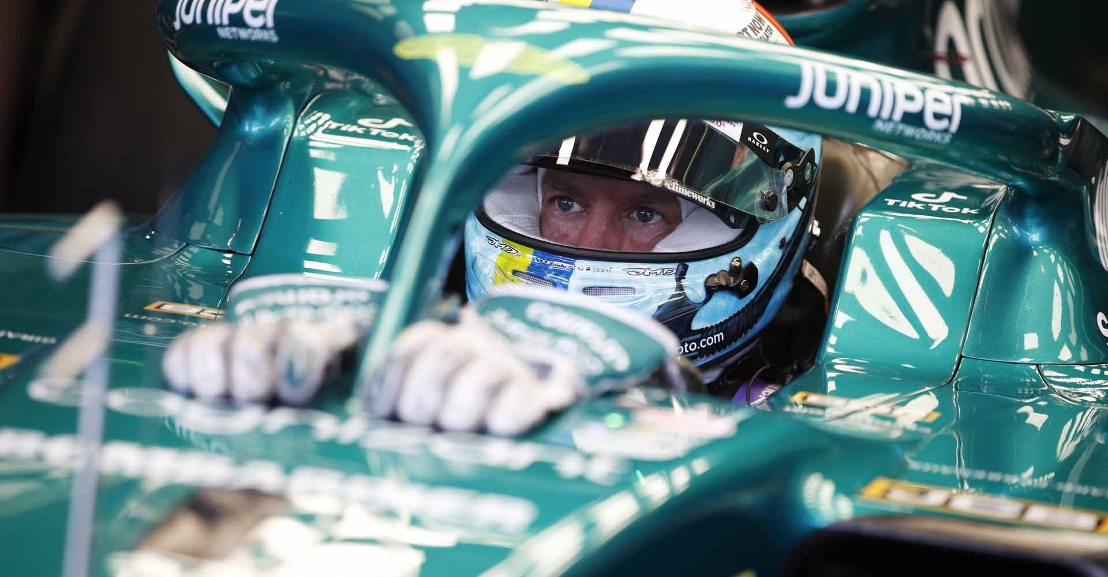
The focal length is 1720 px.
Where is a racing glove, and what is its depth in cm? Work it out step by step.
Pixel: (515, 361)
Endpoints: (365, 388), (675, 337)
Size in the image = √((675 − 365)² + (388 − 337)²) = 314 px
Real size ≈ 21.4 cm
Depth = focal length × real size ÷ size in the image = 1720 × 21.4 ÷ 314 = 117.2 cm
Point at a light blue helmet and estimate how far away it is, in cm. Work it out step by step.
Pixel: (687, 261)
Endpoints: (468, 238), (810, 221)
Size in the image = √((810 − 468)² + (238 − 221)²) = 342 px
Real size ≈ 34.2 cm
Depth = focal length × real size ÷ size in the image = 1720 × 34.2 ÷ 342 = 172.0 cm
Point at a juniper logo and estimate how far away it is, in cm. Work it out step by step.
Pixel: (882, 102)
Endpoints: (800, 82), (959, 120)
Size in the image = √((959 − 800)² + (120 − 82)²) = 163 px
Real size ≈ 12.6 cm
Depth = focal length × real size ÷ size in the image = 1720 × 12.6 ÷ 163 = 133.0 cm
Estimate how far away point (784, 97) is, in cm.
127.4
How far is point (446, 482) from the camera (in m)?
1.083
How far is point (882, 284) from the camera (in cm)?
168.3
